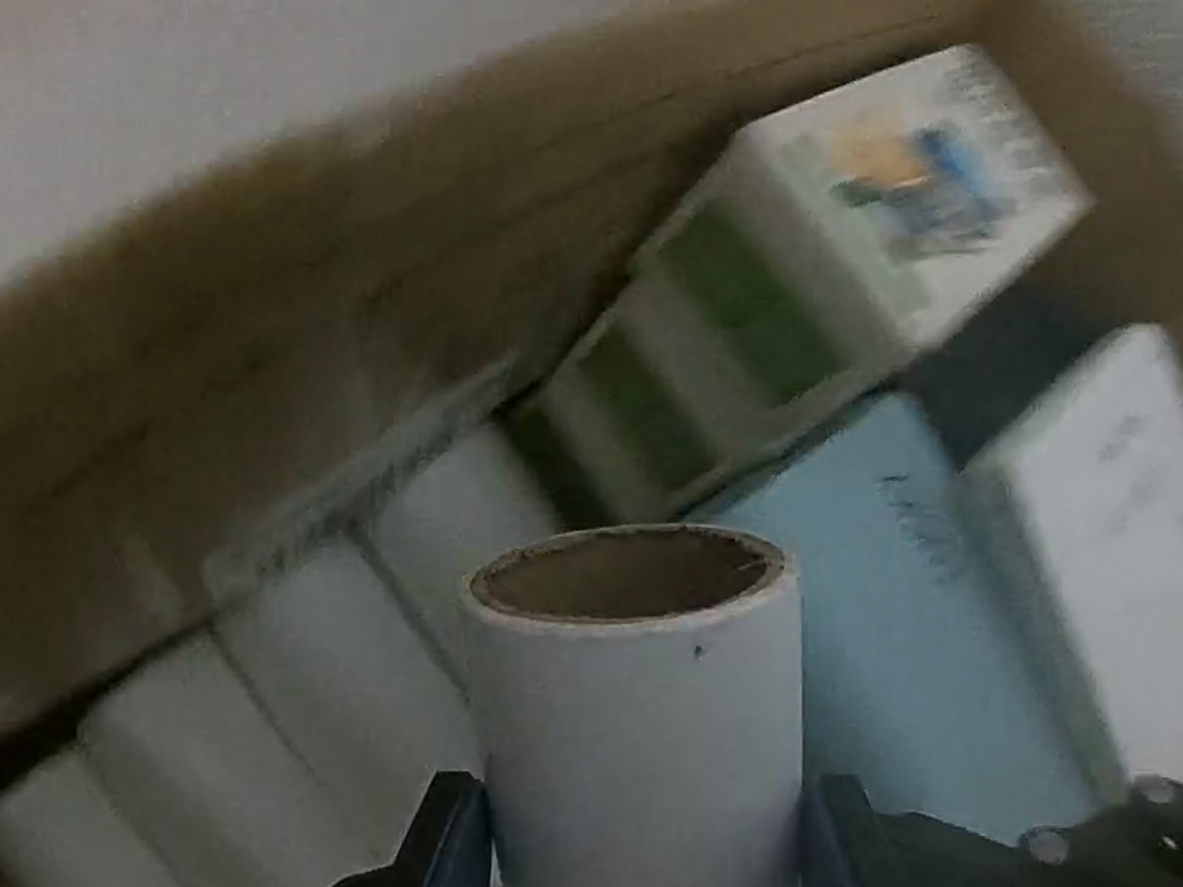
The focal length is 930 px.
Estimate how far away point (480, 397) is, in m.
0.208
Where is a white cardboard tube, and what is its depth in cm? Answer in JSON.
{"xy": [181, 746], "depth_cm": 18.8}
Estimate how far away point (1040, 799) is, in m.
0.182
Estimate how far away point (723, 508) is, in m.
0.170
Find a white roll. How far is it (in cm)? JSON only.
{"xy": [641, 657], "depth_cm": 10.3}
